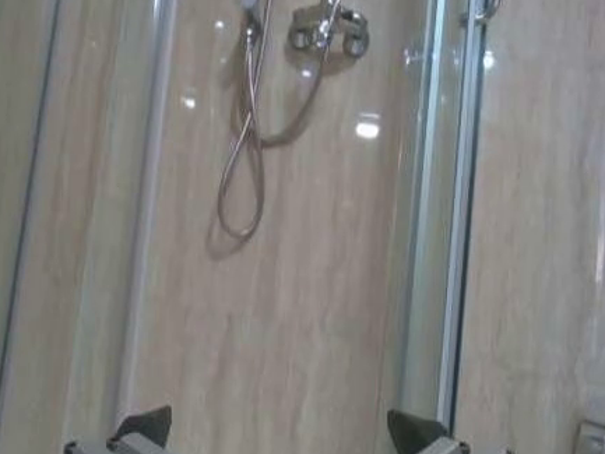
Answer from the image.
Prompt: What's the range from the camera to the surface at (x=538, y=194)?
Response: 119 centimeters.

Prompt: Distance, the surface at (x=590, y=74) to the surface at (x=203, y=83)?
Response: 99 centimeters.

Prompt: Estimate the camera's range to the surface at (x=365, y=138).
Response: 122 centimeters.

